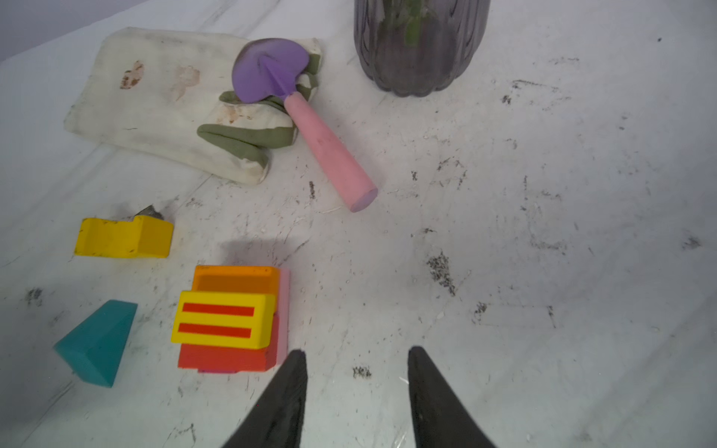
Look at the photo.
Which direction of camera yaw, right or left, would take the yellow block near x=140, y=238 farther from the middle of the image?
Right.

If I nudge the teal block near x=90, y=349 horizontally to increase its separation from the gripper, does it move left or right?
Left.

